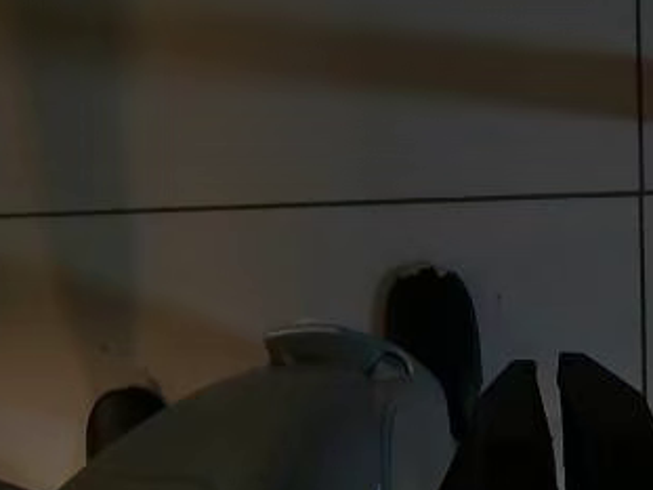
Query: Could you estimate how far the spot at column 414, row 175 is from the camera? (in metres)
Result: 0.657 m
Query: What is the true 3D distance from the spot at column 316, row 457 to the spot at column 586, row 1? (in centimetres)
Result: 53.3 cm
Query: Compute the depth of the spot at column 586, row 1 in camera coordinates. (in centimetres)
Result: 63.1 cm
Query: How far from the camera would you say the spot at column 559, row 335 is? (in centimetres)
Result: 63.2 cm
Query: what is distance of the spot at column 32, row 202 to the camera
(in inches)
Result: 28.6 in
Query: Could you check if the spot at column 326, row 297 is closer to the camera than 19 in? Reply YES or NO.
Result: NO
